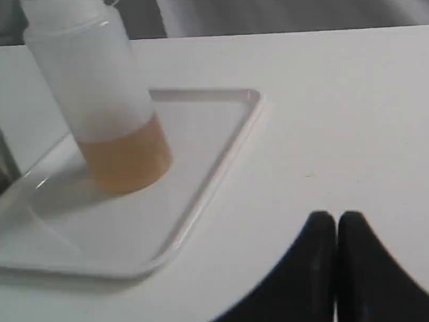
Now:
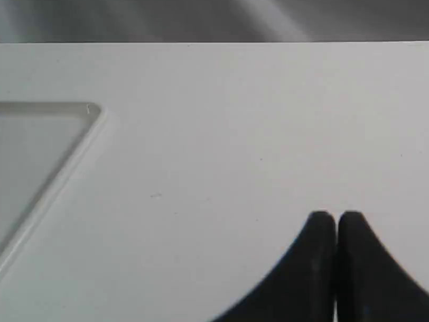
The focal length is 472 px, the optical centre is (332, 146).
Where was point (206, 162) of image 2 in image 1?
[355, 147]
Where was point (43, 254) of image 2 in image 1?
[216, 225]
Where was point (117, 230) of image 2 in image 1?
[277, 208]
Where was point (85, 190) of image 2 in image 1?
[249, 169]
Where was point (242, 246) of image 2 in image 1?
[393, 232]
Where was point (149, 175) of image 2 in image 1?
[304, 158]
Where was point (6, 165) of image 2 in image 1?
[184, 145]
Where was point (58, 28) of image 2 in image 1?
[219, 23]
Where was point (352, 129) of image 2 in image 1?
out of view
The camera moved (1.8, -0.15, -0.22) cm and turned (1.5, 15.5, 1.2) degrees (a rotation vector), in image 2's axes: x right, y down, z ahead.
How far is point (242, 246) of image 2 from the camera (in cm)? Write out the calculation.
Same point in image 1: (393, 232)
Lens distortion: small
Corrected for the turn = (393, 232) rotated by (-1.5, -15.5, -1.2) degrees = (266, 245)
Shift in x = 266 - 242 = 24 px
Pixels from centre = 266 - 332 = -66 px
Depth = (focal length * move right - pixels from centre * move ahead) / shift = (472 * 1.8 - (-66) * (-0.22)) / 24 = (849.6 - 14.52) / 24 = 835.08 / 24 = 34.8 cm
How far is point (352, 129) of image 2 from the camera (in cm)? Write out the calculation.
Same point in image 1: out of view, so can't triangulate
Depth by eye: about 49.5 cm
